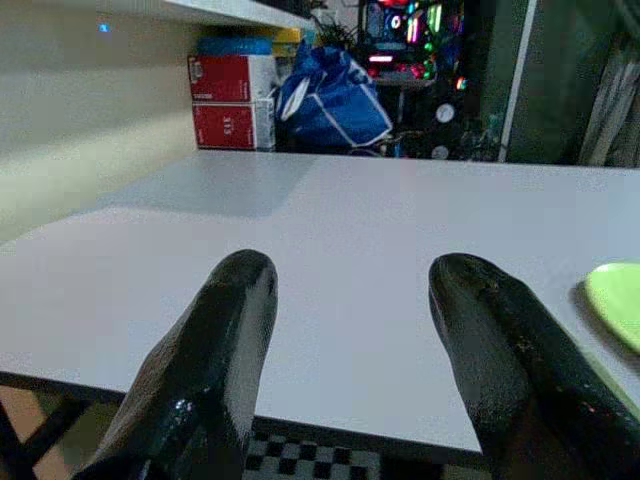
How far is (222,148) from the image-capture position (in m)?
0.98

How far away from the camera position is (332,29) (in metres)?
1.36

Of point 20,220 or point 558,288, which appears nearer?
point 558,288

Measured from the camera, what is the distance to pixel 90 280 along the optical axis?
1.326ft

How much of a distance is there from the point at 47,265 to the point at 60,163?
238 millimetres

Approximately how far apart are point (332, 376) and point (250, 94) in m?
0.77

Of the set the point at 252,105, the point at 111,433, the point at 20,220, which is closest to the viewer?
the point at 111,433

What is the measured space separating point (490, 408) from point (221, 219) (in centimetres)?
50.7

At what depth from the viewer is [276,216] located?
560 millimetres

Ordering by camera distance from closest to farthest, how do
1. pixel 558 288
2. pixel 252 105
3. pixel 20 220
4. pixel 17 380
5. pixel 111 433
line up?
1. pixel 111 433
2. pixel 17 380
3. pixel 558 288
4. pixel 20 220
5. pixel 252 105

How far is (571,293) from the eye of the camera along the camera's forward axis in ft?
1.22

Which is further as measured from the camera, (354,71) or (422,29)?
(422,29)

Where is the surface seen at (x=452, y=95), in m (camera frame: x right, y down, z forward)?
(0.358, -0.376, 1.116)

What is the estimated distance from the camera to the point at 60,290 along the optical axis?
38.9cm

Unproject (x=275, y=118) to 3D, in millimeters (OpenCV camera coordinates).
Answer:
(-107, -274, 976)

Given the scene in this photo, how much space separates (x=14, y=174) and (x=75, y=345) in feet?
1.14

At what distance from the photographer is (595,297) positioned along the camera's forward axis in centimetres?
35.4

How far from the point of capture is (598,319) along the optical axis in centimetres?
33.8

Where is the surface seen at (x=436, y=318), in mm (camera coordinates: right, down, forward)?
(29, 21, 103)

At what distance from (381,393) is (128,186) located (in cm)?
58.6

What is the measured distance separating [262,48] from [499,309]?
102.2 centimetres

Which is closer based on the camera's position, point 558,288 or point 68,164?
point 558,288

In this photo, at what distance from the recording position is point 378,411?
254 millimetres
